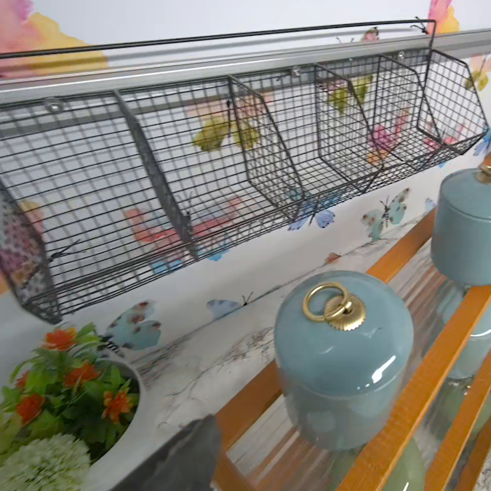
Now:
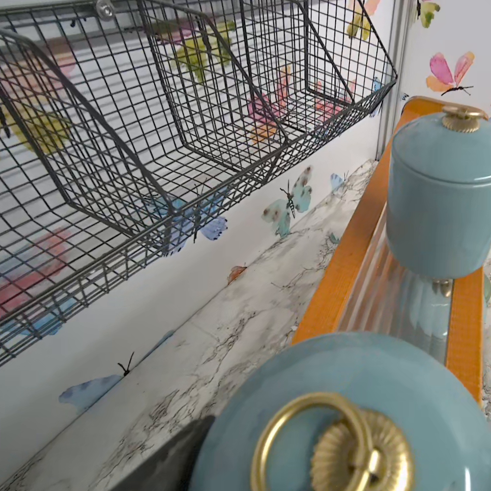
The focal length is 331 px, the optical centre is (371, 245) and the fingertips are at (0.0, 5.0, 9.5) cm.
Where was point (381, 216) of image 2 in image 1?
[431, 232]
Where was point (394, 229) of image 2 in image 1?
[434, 242]
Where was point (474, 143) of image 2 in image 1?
out of view
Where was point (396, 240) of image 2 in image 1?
[434, 250]
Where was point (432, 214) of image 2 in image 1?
[458, 236]
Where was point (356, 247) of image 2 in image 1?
[408, 248]
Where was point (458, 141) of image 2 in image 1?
[483, 189]
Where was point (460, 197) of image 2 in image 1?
[478, 227]
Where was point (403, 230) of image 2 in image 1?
[439, 243]
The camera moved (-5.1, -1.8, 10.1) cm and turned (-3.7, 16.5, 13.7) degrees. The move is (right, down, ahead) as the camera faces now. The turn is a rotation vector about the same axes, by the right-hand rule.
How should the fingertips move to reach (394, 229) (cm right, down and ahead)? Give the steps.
Match in image 1: (434, 242)
Lens distortion: small
With the camera's turn undone = (434, 242) rotated by (3.7, -16.5, -13.7) degrees = (334, 217)
Shift in x = 334 - 394 = -60 px
Pixels from centre = 334 - 371 = -37 px
Depth = (focal length * move right - pixels from centre * move ahead) / shift = (331 * (-5.1) - (-37) * 10.1) / (-60) = (-1688.1 - (-373.7)) / (-60) = -1314.4 / (-60) = 21.9 cm
Right of the camera = (x - centre x) * depth / focal length = (394 - 371) * 21.9 / 331 = 1.5 cm
Down from the camera = (y - centre y) * depth / focal length = (229 - 245) * 21.9 / 331 = -1.1 cm
From the fingertips = (right, down, depth) - fingertips = (1.5, -1.1, 21.9) - (0.0, 5.0, 9.5) = (1.5, -6.1, 12.4) cm
Between the fingers? no
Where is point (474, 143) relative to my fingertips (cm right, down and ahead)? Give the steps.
Match in image 1: out of view, so can't triangulate
Depth by eye: about 18.6 cm
Right of the camera: about 5.8 cm
Down from the camera: about -5.4 cm
From the fingertips = (right, down, depth) - fingertips = (5.8, -5.4, 18.6) - (0.0, 5.0, 9.5) = (5.8, -10.4, 9.1) cm
Between the fingers? no
